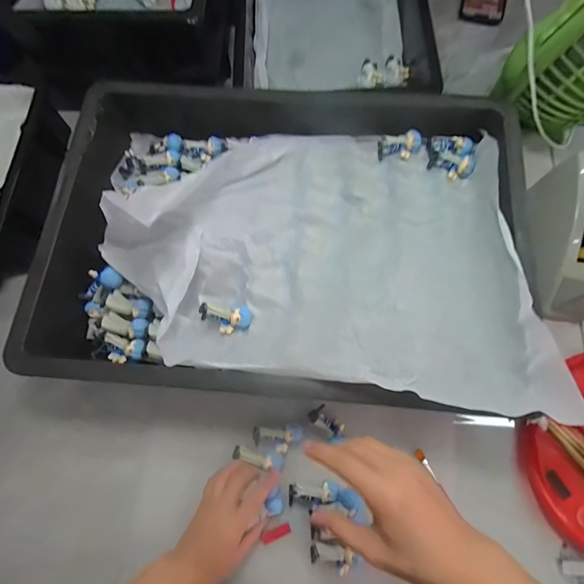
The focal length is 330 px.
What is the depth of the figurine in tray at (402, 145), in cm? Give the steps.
Endpoints: (377, 152), (422, 141)
Real span: about 6.9 cm
Apparent span = sqrt((422 - 377)^2 + (152 - 141)^2) = 46 px
Depth = focal length * real span / apparent span = 330 * 6.9 / 46 = 49.5 cm
